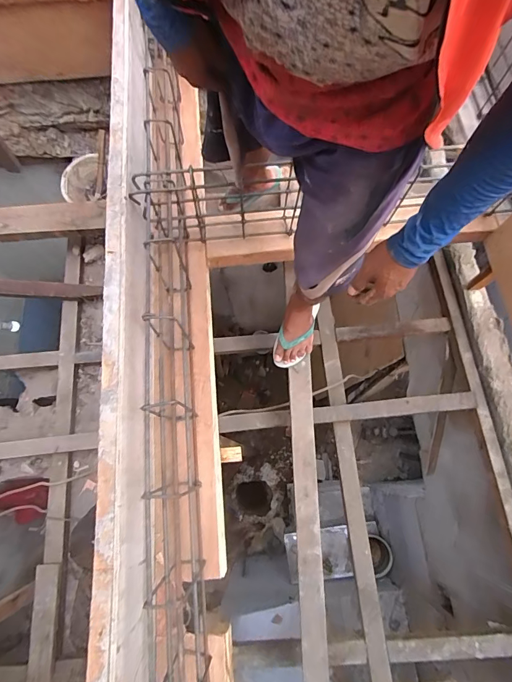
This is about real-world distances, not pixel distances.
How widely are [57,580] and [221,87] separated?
1425mm

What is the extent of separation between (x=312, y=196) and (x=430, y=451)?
4.878 ft

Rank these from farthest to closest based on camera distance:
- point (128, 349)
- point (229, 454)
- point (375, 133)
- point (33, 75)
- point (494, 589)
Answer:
point (33, 75) > point (494, 589) > point (229, 454) > point (128, 349) > point (375, 133)

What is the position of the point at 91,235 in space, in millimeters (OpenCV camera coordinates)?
(-672, -431, 1523)

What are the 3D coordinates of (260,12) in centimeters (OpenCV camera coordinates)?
(0.3, -23.8, 27.0)

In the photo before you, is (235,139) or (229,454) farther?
(229,454)

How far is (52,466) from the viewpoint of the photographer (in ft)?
4.257

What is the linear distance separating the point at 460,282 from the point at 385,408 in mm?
564

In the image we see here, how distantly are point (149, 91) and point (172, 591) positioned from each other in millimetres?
1310

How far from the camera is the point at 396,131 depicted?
44.6 cm

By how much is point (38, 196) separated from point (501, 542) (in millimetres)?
2389

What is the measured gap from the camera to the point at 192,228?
3.633 feet

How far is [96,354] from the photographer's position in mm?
1430

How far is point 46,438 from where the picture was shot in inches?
52.13

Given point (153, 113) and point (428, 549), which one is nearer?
point (153, 113)

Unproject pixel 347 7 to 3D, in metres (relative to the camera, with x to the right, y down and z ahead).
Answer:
(0.056, -0.204, 0.227)

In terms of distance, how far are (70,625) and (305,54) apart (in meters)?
1.557

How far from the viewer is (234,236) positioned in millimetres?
1118

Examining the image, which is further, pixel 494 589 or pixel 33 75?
pixel 33 75

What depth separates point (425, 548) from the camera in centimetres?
198.3

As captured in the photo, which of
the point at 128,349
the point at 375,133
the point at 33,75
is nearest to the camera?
the point at 375,133

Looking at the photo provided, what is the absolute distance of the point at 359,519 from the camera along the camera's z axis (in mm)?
1216

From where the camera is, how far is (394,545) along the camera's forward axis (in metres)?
2.439
